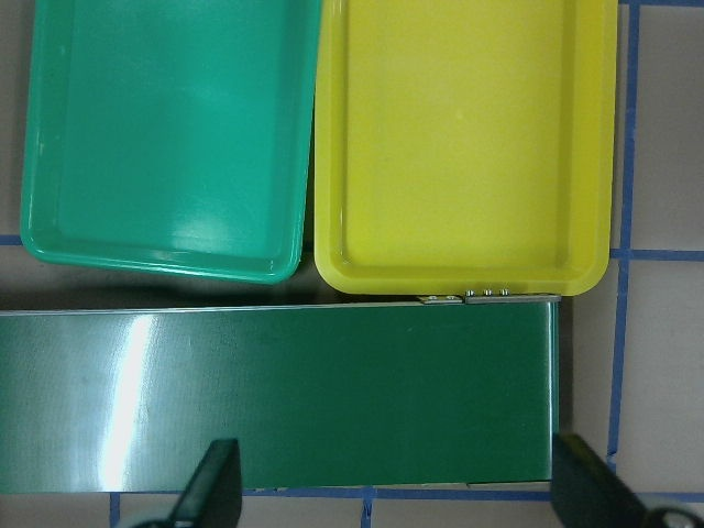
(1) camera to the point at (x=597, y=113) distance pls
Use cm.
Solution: 45.0 cm.
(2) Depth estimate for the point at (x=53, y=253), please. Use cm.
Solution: 45.3 cm.
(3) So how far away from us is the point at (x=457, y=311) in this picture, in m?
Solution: 0.416 m.
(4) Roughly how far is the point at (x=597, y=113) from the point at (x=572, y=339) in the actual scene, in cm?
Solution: 21.0 cm.
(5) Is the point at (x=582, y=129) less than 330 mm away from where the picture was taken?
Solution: No.
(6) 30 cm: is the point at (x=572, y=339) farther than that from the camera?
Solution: Yes.
